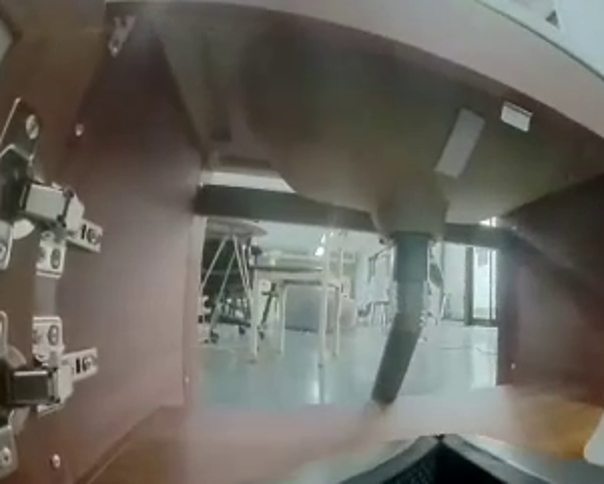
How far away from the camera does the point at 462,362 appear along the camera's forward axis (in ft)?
4.188

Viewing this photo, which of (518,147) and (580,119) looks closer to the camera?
(580,119)

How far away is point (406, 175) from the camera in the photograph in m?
0.279

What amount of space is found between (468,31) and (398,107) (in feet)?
0.274

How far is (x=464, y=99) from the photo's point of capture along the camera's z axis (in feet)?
0.717

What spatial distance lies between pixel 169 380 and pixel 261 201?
280 millimetres

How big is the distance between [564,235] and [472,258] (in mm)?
4436

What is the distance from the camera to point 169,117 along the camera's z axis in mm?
349

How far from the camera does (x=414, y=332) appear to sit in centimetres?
29.9

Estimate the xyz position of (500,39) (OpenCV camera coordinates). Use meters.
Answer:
(0.119, -0.148, 0.163)

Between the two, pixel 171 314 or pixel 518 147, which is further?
pixel 171 314

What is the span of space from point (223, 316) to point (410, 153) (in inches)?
87.27

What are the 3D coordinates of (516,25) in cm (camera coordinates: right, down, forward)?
(13.7, -17.1, 16.7)

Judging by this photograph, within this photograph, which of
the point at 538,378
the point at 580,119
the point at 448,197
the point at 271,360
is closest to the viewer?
the point at 580,119

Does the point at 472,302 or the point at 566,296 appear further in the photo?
the point at 472,302

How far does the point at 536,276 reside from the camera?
409 millimetres

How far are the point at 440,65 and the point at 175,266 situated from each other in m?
0.363

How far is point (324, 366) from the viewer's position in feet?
4.225

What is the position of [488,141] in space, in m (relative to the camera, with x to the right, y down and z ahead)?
(0.160, -0.099, 0.237)

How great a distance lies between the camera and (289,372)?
46.77 inches

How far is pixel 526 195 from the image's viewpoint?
28.4cm

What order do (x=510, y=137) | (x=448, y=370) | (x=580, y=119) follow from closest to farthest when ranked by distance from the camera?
(x=580, y=119) < (x=510, y=137) < (x=448, y=370)

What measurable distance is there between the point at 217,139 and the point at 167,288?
20.9 cm
